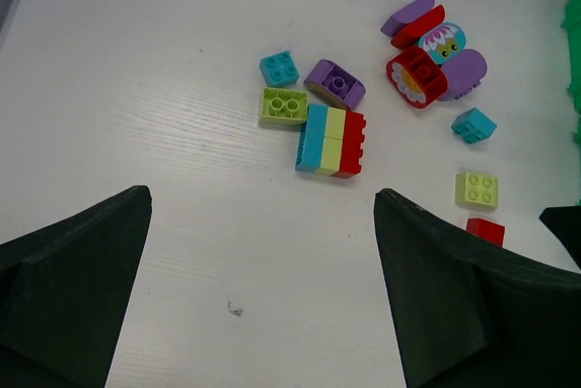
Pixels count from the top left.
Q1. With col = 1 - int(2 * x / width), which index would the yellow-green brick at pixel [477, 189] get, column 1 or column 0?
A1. column 0

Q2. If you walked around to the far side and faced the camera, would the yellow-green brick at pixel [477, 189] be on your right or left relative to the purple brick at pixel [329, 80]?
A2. left

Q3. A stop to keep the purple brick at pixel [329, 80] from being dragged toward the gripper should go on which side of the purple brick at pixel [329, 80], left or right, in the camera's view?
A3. left

